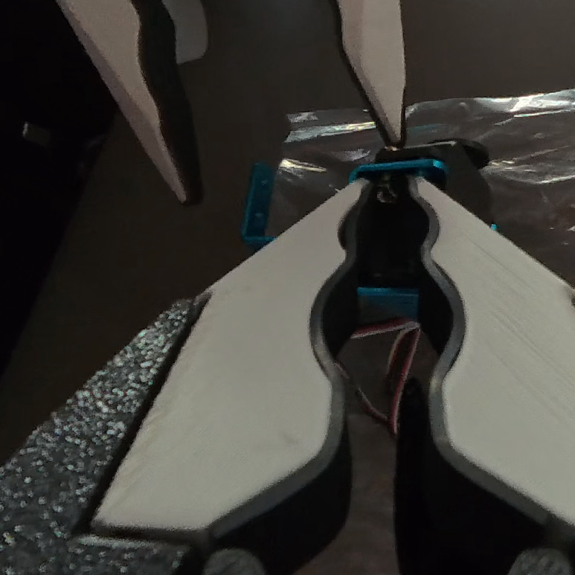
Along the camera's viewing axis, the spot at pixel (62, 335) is 30.4 cm out.
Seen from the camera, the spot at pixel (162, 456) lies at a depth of 7.6 cm.
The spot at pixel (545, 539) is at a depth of 6.1 cm.
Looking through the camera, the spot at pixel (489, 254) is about 10.0 cm away.
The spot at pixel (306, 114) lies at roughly 24.0 cm from the camera.
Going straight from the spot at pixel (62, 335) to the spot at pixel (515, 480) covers 27.0 cm.
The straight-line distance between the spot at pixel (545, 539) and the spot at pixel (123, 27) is 15.3 cm.
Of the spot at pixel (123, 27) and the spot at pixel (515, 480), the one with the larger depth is the spot at pixel (123, 27).
